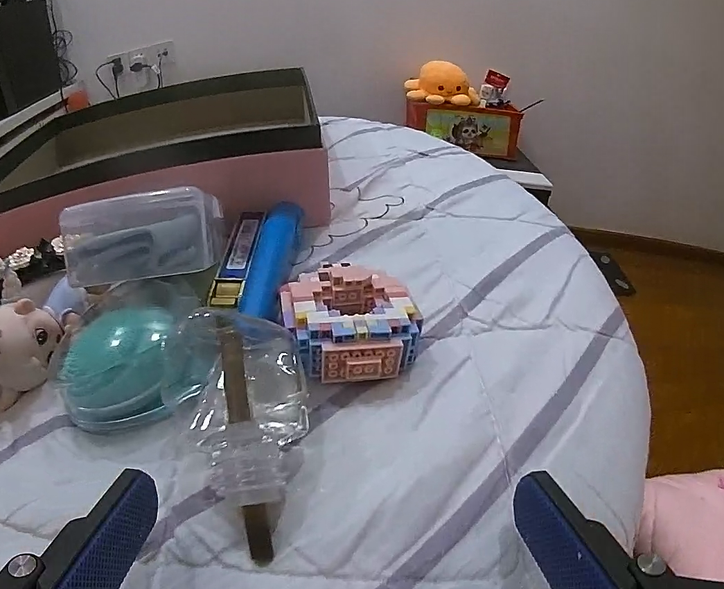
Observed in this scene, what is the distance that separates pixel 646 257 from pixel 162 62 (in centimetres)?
203.0

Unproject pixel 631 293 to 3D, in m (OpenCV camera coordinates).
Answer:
(1.008, -0.037, 1.376)

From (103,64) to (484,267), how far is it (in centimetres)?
149.8

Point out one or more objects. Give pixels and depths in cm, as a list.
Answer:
- brown stick (238,393): 12.3 cm
- orange plush (443,79): 106.6 cm
- pastel brick model (353,328): 14.4 cm

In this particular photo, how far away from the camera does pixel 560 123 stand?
133.0 cm

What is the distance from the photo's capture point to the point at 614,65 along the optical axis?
1168 mm

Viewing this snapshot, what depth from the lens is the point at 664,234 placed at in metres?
1.590

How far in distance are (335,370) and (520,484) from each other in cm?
7.2

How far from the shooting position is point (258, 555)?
99mm

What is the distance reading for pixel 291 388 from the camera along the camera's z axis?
0.434ft

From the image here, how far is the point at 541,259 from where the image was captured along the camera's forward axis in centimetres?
21.7

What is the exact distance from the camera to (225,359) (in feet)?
0.424

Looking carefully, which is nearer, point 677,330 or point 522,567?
point 522,567

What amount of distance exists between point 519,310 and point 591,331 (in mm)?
36

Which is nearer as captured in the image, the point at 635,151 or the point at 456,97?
the point at 456,97

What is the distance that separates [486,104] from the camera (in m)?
1.186

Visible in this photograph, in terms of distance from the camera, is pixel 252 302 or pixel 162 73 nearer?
pixel 252 302

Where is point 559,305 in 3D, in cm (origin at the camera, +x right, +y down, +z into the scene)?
(9.3, 0.3, 18.8)
